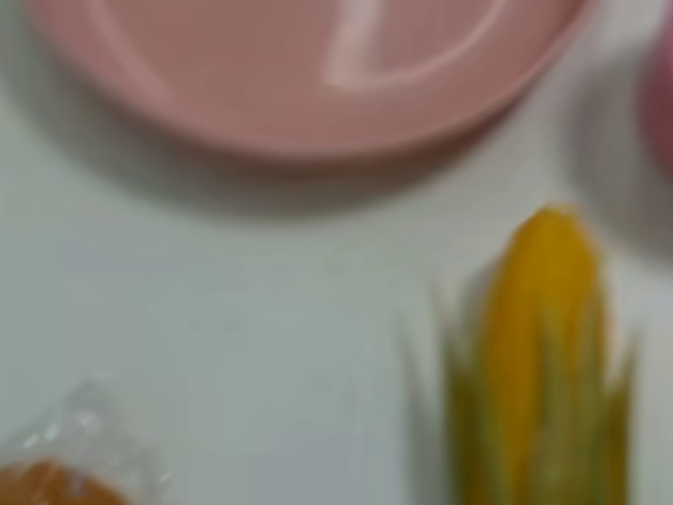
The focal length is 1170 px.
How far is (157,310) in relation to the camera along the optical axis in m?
0.40

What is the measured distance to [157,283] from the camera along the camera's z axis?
400 millimetres

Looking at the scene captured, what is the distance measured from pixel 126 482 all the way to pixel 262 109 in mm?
140

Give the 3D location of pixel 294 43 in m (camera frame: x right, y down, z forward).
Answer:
(-0.015, -0.076, 0.432)

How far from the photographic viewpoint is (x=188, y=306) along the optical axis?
1.302 ft

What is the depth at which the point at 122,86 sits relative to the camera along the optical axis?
1.374 ft

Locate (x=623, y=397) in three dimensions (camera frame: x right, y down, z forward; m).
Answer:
(0.090, 0.046, 0.371)

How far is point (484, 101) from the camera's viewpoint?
0.40 m

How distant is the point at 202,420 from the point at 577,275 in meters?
0.13

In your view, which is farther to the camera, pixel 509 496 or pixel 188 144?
pixel 188 144

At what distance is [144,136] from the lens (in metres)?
0.42

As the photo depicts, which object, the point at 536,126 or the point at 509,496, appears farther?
the point at 536,126

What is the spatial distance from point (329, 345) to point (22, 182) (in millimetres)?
125

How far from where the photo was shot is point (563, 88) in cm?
42.3

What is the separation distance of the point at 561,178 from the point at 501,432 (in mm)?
105

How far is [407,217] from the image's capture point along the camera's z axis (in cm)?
40.6

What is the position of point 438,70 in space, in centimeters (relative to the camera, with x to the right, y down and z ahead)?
(3.6, -6.5, 42.5)

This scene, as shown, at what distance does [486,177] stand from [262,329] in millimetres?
95

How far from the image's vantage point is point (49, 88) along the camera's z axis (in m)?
0.43

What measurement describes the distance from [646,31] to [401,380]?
158 millimetres

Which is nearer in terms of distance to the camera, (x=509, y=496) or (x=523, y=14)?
(x=509, y=496)
